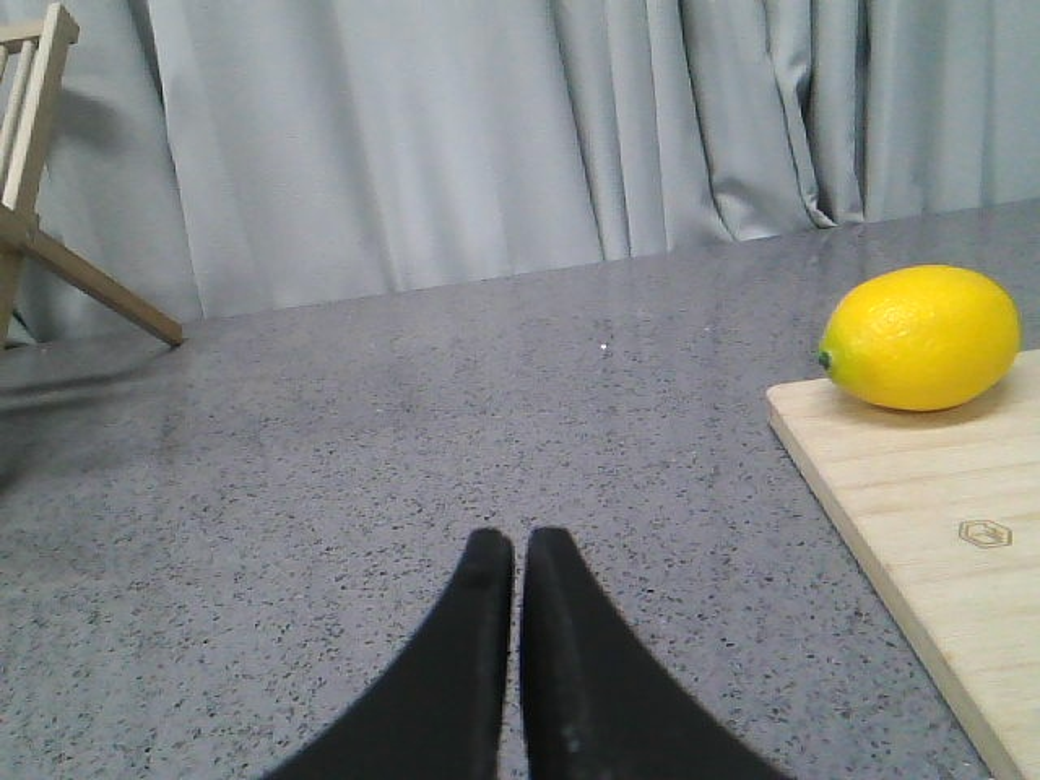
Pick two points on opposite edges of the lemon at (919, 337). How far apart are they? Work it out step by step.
Physical span ≈ 6.5 cm
Endpoints: (919, 265), (919, 410)
Span in the image = 410 − 265 = 145 px
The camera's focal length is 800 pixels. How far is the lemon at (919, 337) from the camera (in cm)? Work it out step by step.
Depth = focal length × physical span / span in the image = 800 × 6.5 / 145 = 35.9 cm
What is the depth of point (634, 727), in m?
0.07
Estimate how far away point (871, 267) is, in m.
0.62
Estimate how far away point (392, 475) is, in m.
0.44
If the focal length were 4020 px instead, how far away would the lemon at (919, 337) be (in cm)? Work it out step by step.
Depth = focal length × physical span / span in the image = 4020 × 6.5 / 145 = 180.2 cm
